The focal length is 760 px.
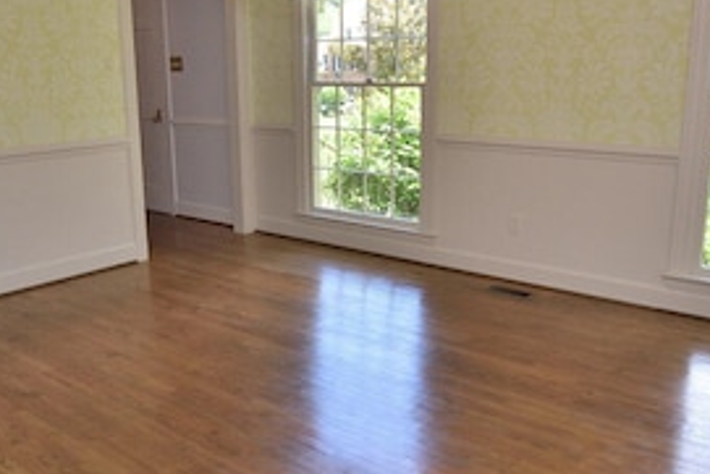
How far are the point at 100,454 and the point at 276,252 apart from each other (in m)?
2.81

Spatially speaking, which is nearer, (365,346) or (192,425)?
(192,425)

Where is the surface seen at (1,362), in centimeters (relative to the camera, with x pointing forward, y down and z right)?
(335, 57, -162)

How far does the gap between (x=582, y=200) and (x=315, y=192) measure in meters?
2.00

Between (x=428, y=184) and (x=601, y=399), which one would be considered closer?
(x=601, y=399)

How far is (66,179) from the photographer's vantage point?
4.57 metres

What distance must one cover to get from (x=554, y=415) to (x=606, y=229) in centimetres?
162

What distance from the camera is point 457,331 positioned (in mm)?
3831

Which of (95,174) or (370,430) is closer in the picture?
(370,430)

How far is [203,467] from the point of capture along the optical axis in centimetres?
254

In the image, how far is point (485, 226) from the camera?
4731 millimetres

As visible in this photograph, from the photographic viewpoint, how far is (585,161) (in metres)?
4.28

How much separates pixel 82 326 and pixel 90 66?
168cm

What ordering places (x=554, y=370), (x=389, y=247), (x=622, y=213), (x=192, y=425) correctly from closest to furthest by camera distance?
(x=192, y=425), (x=554, y=370), (x=622, y=213), (x=389, y=247)

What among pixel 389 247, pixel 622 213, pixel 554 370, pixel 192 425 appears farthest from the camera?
pixel 389 247

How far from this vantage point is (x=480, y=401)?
307cm

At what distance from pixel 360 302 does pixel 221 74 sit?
2.48 m

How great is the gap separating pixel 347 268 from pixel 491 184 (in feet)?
3.44

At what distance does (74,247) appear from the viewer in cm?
469

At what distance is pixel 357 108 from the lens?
5.22 metres

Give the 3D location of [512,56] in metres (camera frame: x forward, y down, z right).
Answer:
(4.42, -1.03, 0.88)

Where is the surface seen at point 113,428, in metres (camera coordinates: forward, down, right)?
(2.79, 0.72, -0.91)

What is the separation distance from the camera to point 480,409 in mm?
2998
